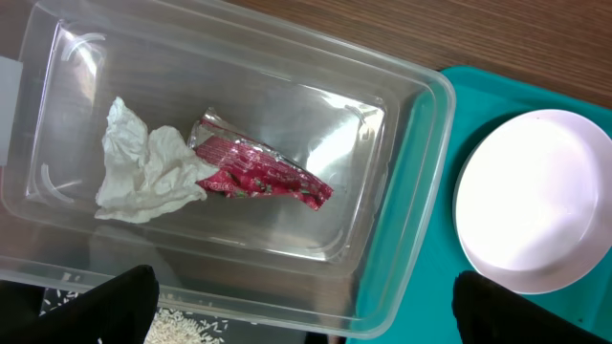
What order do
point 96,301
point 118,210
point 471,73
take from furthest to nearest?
point 471,73 > point 118,210 > point 96,301

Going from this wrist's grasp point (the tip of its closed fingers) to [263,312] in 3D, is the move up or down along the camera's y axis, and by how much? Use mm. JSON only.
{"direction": "down", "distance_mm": 59}

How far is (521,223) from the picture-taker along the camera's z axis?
321 millimetres

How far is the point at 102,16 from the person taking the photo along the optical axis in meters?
0.26

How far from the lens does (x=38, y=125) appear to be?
26.1 centimetres

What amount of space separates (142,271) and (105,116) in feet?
0.78

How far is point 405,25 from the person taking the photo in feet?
0.97

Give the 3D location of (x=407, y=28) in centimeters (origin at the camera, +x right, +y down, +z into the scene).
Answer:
(9.6, -13.9, 29.5)

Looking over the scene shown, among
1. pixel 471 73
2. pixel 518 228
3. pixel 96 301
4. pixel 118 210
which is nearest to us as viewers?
pixel 96 301

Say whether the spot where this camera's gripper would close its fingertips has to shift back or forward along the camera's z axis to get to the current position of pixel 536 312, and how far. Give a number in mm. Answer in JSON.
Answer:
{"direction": "back", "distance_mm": 29}

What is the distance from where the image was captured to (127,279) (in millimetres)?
81

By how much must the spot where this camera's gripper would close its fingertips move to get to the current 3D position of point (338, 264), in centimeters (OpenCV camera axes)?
(3.2, 5.8, 21.8)

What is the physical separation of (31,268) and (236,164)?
14.4 cm

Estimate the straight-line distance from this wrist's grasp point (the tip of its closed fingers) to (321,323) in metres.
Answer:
0.13

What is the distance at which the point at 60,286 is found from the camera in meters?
0.18

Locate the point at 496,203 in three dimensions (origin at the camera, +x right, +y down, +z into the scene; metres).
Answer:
(0.194, 0.031, 0.316)

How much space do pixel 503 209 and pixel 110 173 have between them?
37.4 cm

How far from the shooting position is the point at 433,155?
206 millimetres

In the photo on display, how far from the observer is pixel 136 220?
268 mm

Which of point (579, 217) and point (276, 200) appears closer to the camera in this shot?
point (276, 200)

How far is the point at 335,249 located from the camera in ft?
1.02

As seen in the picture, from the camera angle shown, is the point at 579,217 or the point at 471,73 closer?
the point at 471,73

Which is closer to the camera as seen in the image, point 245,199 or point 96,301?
point 96,301

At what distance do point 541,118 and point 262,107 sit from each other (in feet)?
0.90

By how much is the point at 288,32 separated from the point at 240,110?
4.40 inches

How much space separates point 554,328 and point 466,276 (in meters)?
0.03

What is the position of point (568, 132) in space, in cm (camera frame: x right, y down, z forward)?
(26.4, -4.1, 31.0)
